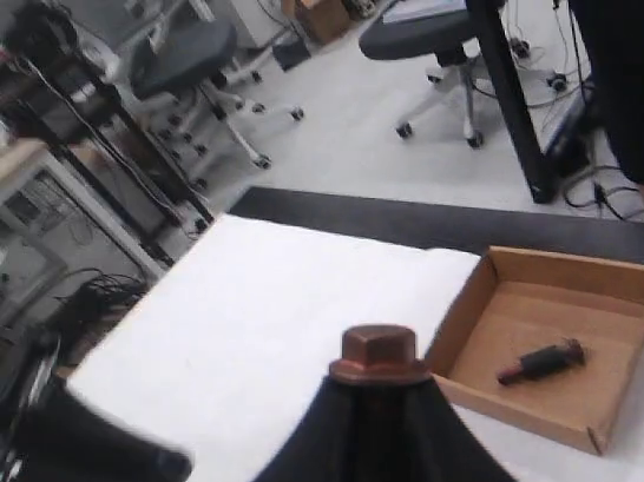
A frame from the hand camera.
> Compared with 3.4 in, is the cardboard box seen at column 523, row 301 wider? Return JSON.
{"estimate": true}
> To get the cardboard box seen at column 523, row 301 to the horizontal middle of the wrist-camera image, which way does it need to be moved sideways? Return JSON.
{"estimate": "left"}
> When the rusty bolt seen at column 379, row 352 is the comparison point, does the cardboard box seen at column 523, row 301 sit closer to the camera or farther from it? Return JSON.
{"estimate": "farther"}
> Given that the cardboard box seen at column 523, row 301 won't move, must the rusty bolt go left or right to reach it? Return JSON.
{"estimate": "right"}
